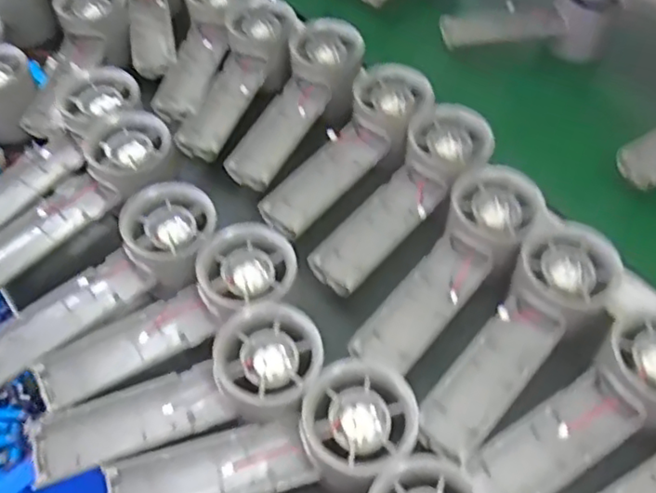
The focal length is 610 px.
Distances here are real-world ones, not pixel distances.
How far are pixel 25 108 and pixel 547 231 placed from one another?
1.290 ft

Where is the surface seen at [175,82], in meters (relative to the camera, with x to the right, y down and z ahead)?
(-0.124, -0.134, 0.495)

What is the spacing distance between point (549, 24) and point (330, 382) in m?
0.41

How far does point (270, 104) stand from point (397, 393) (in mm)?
257

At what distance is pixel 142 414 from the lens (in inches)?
13.25

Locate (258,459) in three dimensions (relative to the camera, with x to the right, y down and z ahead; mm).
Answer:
(-35, 107, 308)

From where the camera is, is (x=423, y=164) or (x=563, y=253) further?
(x=423, y=164)

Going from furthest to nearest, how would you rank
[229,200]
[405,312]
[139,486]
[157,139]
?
[229,200] > [157,139] > [405,312] > [139,486]

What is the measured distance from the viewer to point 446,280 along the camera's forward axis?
0.39m

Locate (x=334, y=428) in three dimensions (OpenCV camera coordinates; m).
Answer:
(0.004, 0.093, 0.313)

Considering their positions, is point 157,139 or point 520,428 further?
point 157,139

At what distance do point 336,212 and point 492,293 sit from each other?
4.71 inches

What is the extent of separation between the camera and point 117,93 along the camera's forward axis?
453 mm

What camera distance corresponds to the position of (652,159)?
1.492 feet

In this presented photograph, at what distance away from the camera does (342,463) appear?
0.981 feet

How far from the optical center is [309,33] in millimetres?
499

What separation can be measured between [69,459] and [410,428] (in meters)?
0.18

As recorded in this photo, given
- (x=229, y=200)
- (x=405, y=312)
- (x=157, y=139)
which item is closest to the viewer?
(x=405, y=312)

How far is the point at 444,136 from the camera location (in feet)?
1.42

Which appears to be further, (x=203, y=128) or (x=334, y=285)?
(x=203, y=128)

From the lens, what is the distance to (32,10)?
55.0 centimetres

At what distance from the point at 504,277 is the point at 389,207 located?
0.287ft

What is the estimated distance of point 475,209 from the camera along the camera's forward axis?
0.40m
